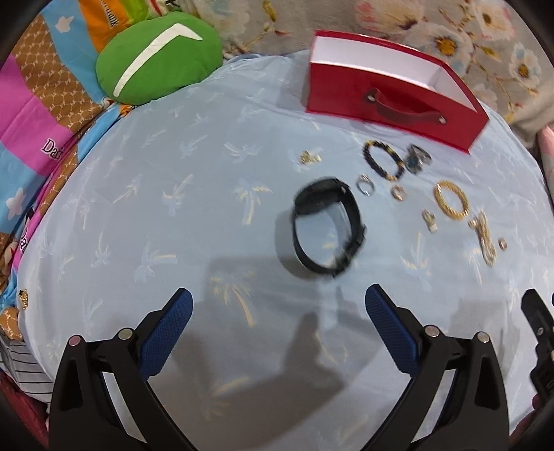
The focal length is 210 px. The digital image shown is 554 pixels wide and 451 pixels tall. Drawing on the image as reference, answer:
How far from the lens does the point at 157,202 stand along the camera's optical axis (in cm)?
22.0

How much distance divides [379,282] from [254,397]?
138 mm

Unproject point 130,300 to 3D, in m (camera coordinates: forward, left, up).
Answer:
(0.159, 0.140, -0.071)

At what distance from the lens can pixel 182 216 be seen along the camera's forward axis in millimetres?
208

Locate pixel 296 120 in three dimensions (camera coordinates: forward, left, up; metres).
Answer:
(0.285, -0.029, 0.153)

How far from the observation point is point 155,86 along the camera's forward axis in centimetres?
38.4

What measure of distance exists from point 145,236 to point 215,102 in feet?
0.939

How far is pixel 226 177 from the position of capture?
23.4cm

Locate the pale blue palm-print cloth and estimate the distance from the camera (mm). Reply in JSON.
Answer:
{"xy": [173, 222], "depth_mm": 204}

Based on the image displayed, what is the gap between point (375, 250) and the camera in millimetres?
180

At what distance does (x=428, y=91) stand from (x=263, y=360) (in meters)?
0.381

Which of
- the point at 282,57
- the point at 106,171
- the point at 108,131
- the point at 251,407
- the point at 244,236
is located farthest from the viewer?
the point at 282,57

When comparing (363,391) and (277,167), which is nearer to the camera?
(363,391)

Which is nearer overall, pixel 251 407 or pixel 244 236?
pixel 251 407

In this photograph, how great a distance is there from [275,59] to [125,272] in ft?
1.792

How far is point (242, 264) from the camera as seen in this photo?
0.586 ft

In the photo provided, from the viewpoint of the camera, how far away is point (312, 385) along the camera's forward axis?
0.407 ft

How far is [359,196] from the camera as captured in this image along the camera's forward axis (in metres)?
0.212
